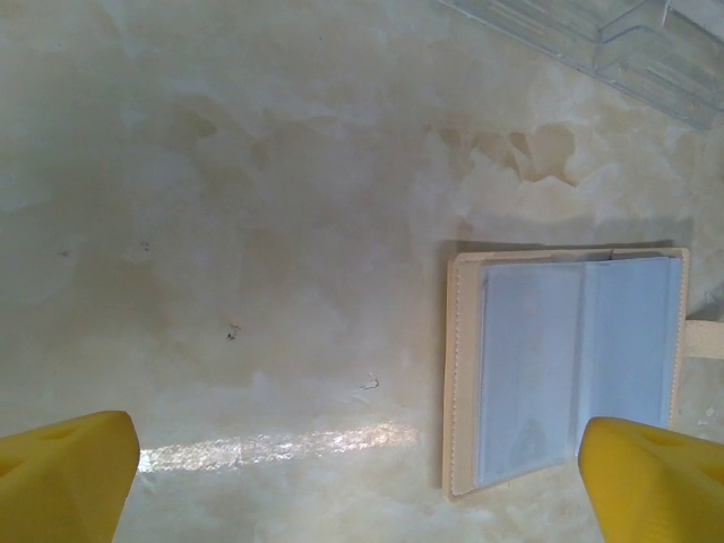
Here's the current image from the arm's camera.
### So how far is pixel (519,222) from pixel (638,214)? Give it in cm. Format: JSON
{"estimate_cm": 8.3}

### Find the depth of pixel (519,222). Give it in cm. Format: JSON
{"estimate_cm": 19.6}

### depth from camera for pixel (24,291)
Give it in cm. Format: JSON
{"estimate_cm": 12.2}

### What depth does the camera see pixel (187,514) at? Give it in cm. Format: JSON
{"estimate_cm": 14.6}

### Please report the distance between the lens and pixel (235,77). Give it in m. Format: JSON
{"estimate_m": 0.141}

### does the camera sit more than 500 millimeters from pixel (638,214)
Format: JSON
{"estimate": false}

